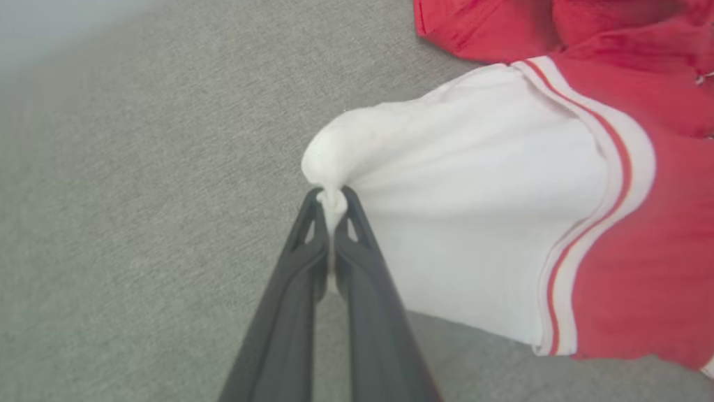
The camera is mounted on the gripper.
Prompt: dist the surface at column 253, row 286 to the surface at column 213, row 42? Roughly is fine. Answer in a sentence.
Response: The real-world distance between the surface at column 253, row 286 and the surface at column 213, row 42 is approximately 18 cm.

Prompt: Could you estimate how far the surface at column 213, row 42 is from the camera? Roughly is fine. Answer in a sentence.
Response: The distance from the camera to the surface at column 213, row 42 is 23 cm.

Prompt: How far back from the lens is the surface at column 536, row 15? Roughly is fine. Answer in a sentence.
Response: Along the camera's viewing axis, the surface at column 536, row 15 is 21 cm out.

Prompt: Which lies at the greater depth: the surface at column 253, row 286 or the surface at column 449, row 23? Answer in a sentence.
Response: Of the two, the surface at column 253, row 286 and the surface at column 449, row 23, the farther is the surface at column 449, row 23.

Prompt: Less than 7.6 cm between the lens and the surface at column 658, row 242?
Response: No

